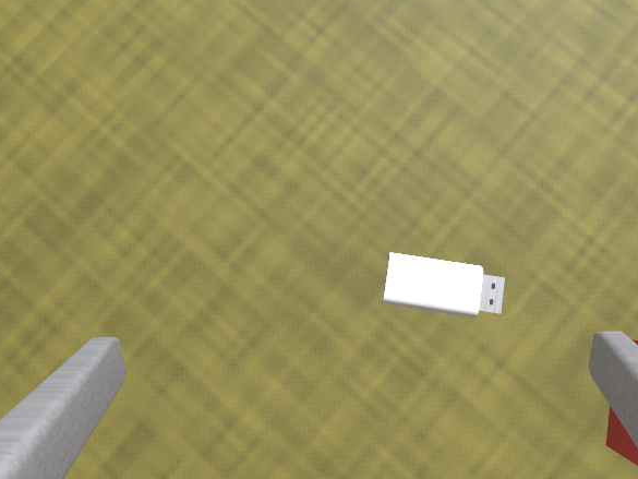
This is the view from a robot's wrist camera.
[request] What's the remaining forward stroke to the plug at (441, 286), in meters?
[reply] about 0.085m
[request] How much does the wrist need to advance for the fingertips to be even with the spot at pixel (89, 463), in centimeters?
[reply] about 6.4cm
